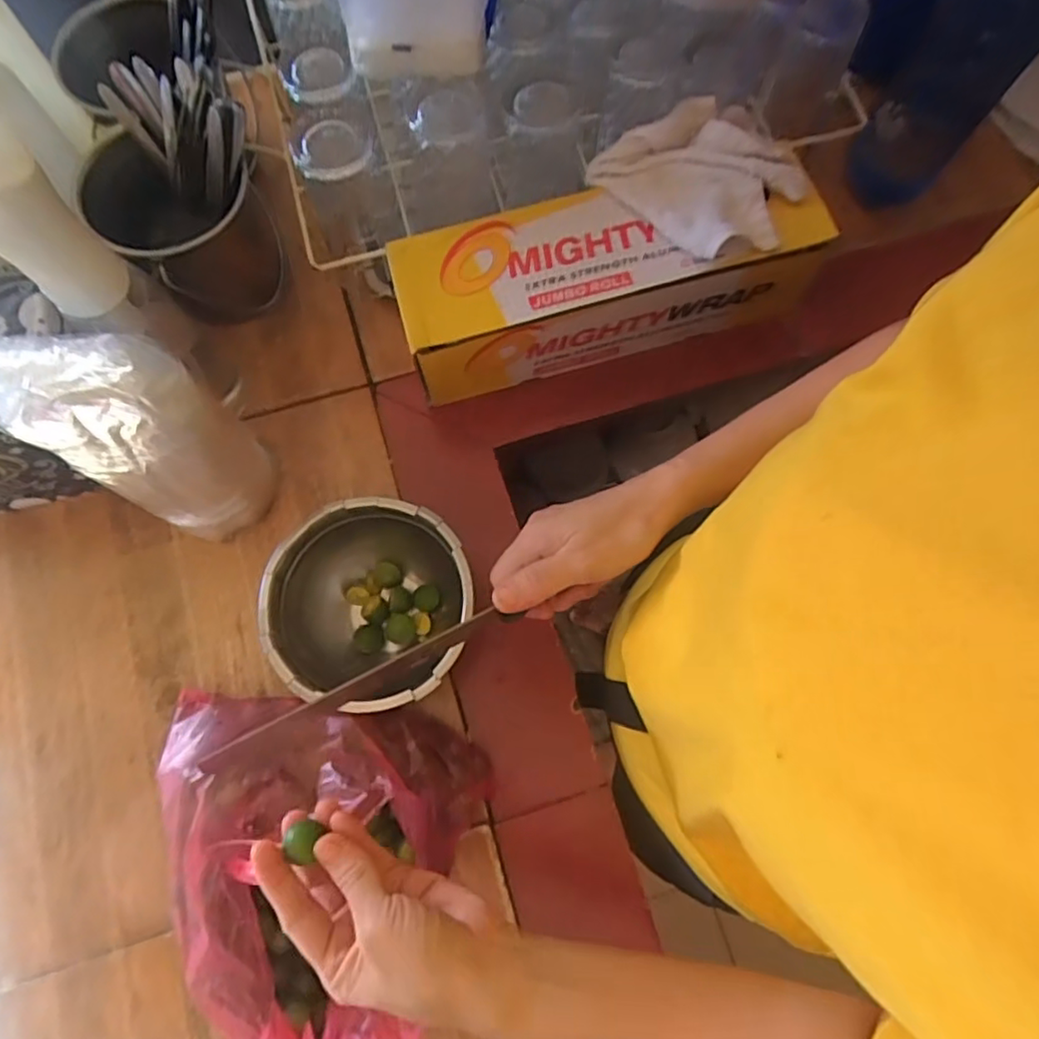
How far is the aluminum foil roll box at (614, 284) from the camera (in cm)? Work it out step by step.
Endpoints: (402, 325), (829, 209)
True span: about 40.1 cm
Apparent span = sqrt((829 - 402)^2 + (325 - 209)^2) = 442 px
Focal length: about 630 px
Distance = focal length * true span / apparent span = 630 * 40.1 / 442 = 57.2 cm
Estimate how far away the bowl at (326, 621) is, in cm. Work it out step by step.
Endpoints: (365, 497), (365, 713)
True span: about 17.5 cm
Apparent span = 713 - 497 = 216 px
Distance = focal length * true span / apparent span = 630 * 17.5 / 216 = 51.0 cm
